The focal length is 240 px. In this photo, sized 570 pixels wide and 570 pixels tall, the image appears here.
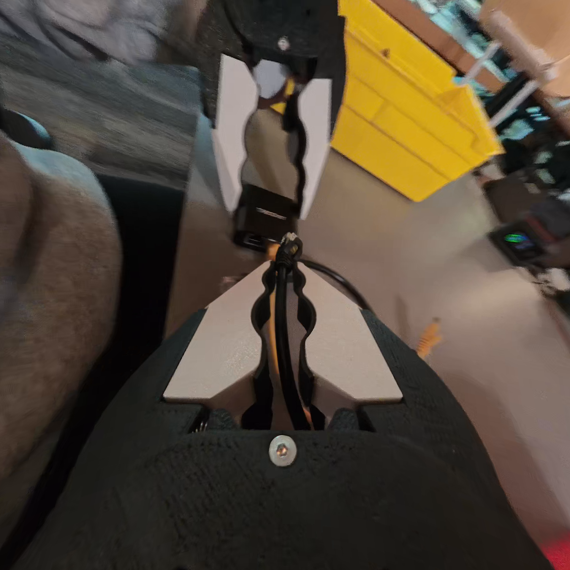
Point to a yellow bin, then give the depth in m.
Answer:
(410,123), 0.272 m

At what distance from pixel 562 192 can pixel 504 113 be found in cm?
210.9

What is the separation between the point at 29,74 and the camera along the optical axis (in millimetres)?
916

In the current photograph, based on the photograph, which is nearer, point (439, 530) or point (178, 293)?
point (439, 530)

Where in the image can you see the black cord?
(282, 325)

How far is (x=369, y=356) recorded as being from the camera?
0.076 m

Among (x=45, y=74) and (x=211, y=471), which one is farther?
(x=45, y=74)

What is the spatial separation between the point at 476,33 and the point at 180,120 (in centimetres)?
224.8

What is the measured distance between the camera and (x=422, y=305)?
269 mm

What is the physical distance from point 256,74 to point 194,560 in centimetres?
24.7

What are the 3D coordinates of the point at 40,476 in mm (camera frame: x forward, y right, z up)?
(130, -133, -104)

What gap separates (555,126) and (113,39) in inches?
89.60

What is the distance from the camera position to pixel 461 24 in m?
1.915

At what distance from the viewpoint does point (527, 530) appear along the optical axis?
0.662 ft

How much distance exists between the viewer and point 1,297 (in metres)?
0.133

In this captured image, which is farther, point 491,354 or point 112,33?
point 491,354

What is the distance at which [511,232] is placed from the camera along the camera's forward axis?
0.401 metres

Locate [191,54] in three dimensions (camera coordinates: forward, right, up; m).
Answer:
(0.211, -0.083, 0.203)

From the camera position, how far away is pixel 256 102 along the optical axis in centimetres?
16.3
